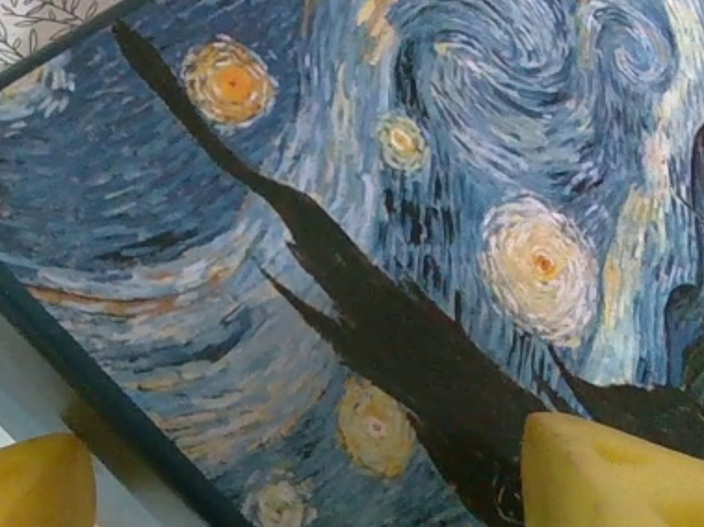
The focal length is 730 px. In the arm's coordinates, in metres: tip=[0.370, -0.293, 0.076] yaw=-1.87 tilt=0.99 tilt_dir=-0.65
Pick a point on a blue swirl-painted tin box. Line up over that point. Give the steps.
Blue swirl-painted tin box: at (431, 162)
Going straight down, the gripper lands at: (302, 464)
Error right in the picture ≈ 0.018 m
Error up in the picture ≈ 0.043 m
Picture right, in the arm's axes = (cos(yaw), sin(yaw)) = (cos(-1.87), sin(-1.87)) = (-0.295, -0.956)
Picture up, in the arm's axes = (-sin(yaw), cos(yaw)) = (0.956, -0.295)
Move = error right × picture right + error up × picture up = 0.018 × (-0.295, -0.956) + 0.043 × (0.956, -0.295) = (0.036, -0.030) m
New position = tip + move = (0.370, -0.293) + (0.036, -0.030) = (0.406, -0.323) m
Length of the move = √(0.036² + (-0.030)²) = 0.047 m
Lined up before the move (within 0.02 m)? 0.047 ≥ 0.02, so no
